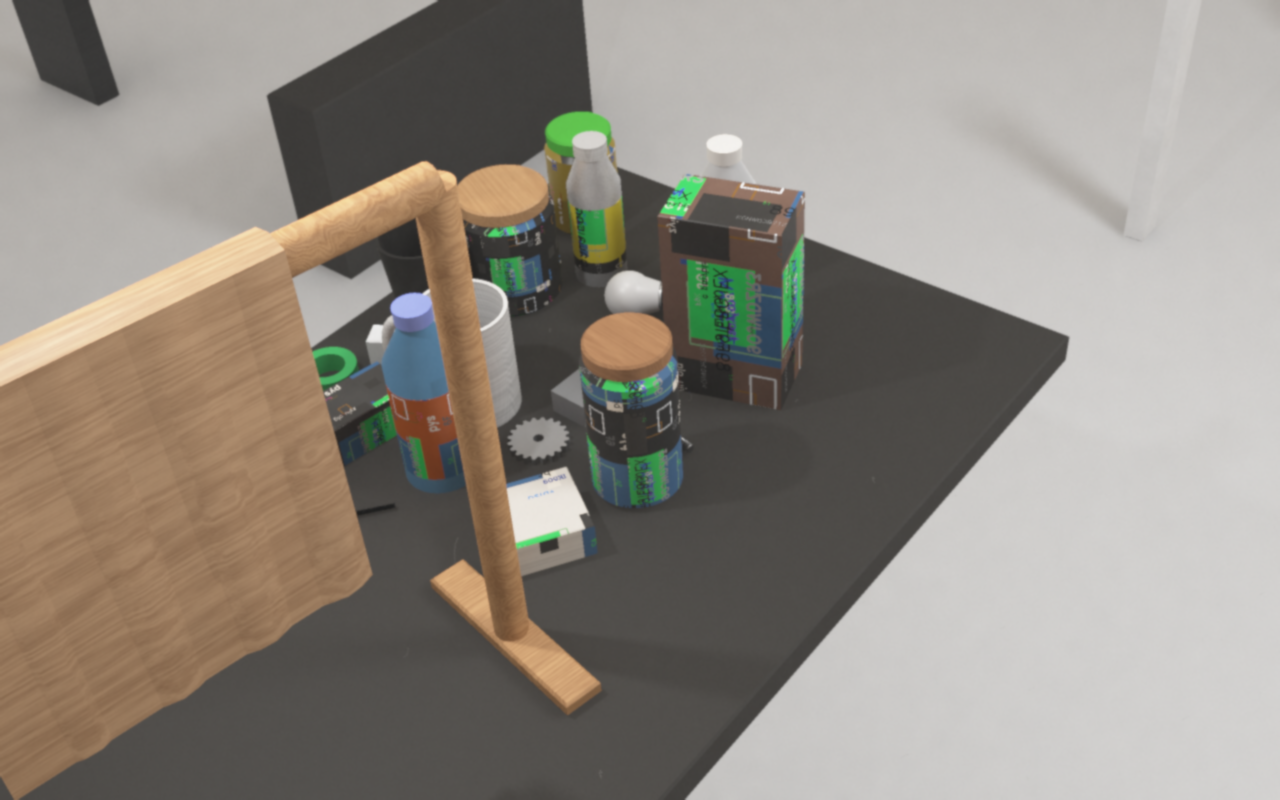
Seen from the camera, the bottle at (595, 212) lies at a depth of 1.30 meters.
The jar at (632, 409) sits 1.06 meters from the camera.
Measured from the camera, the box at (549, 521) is 1.09 meters away.
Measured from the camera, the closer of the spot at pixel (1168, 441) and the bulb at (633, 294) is the bulb at (633, 294).
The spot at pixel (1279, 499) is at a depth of 2.09 meters.
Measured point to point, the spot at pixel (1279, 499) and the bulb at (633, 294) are 1.24 meters apart.
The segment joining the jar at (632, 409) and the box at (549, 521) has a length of 0.11 meters.
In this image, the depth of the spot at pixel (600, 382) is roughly 1.06 meters.
